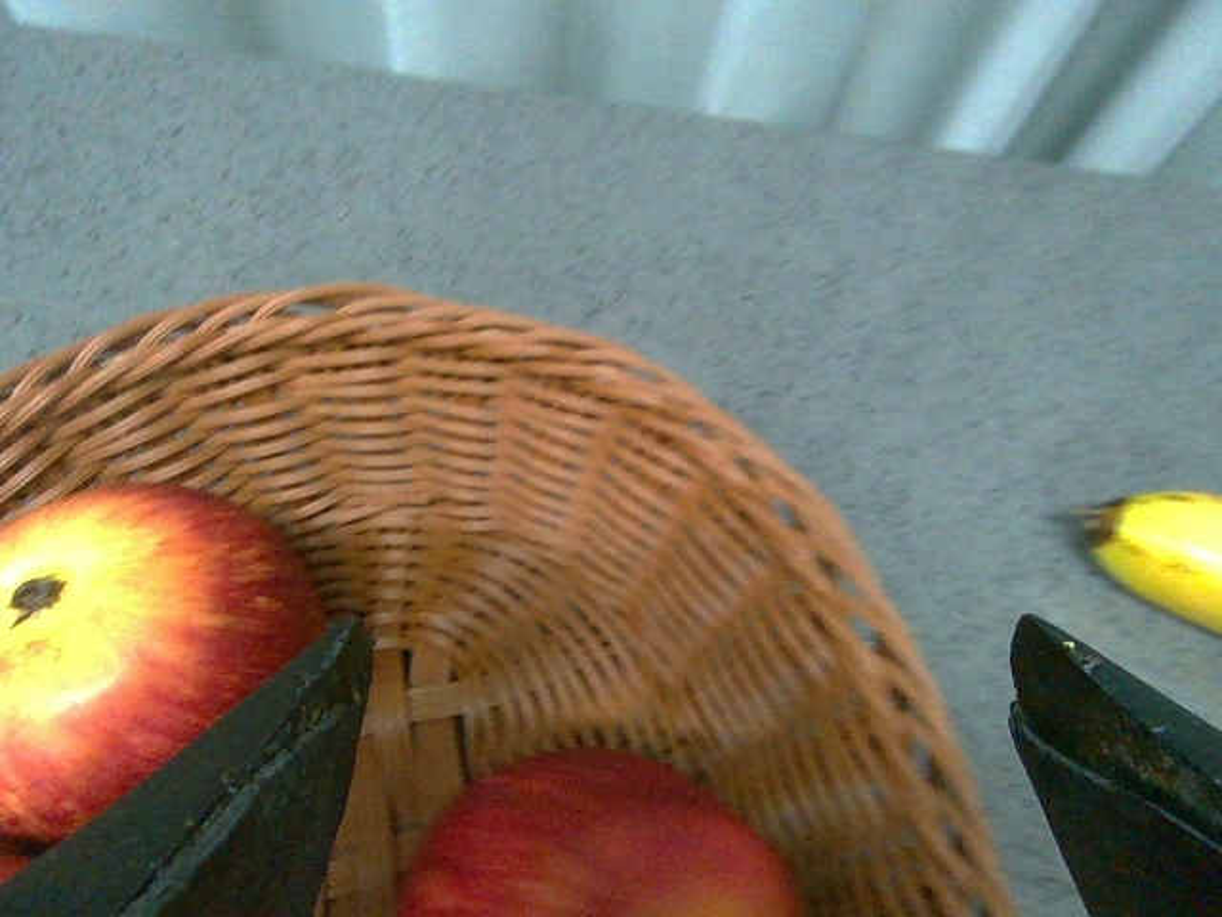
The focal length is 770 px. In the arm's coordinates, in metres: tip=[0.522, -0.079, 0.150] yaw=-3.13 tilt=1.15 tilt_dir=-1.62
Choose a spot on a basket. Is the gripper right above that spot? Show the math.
Basket: pixel (579, 562)
Where the gripper would land: (577, 808)
Gap right in the picture ≈ -0.003 m
Gap up in the picture ≈ 0.059 m
Picture right, in the arm's axes = (cos(yaw), sin(yaw)) = (cos(-3.13), sin(-3.13)) = (-1.000, -0.012)
Picture up, in the arm's axes = (-sin(yaw), cos(yaw)) = (0.012, -1.000)
Move = gap right × picture right + gap up × picture up = -0.003 × (-1.000, -0.012) + 0.059 × (0.012, -1.000) = (0.004, -0.059) m
New position = tip + move = (0.522, -0.079) + (0.004, -0.059) = (0.526, -0.138) m
Length of the move = √(0.004² + (-0.059)²) = 0.059 m
Lined up (within 0.02 m)? 0.059 ≥ 0.02, so no
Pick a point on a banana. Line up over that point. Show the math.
Banana: pixel (1156, 543)
Where the gripper would land: (577, 808)
Gap right in the picture ≈ 0.171 m
Gap up in the picture ≈ 0.074 m
Picture right, in the arm's axes = (cos(yaw), sin(yaw)) = (cos(-3.13), sin(-3.13)) = (-1.000, -0.012)
Picture up, in the arm's axes = (-sin(yaw), cos(yaw)) = (0.012, -1.000)
Move = gap right × picture right + gap up × picture up = 0.171 × (-1.000, -0.012) + 0.074 × (0.012, -1.000) = (-0.170, -0.076) m
New position = tip + move = (0.522, -0.079) + (-0.170, -0.076) = (0.352, -0.155) m
Length of the move = √((-0.170)² + (-0.076)²) = 0.186 m
Lined up to begin with (within 0.02 m)? 0.186 ≥ 0.02, so no
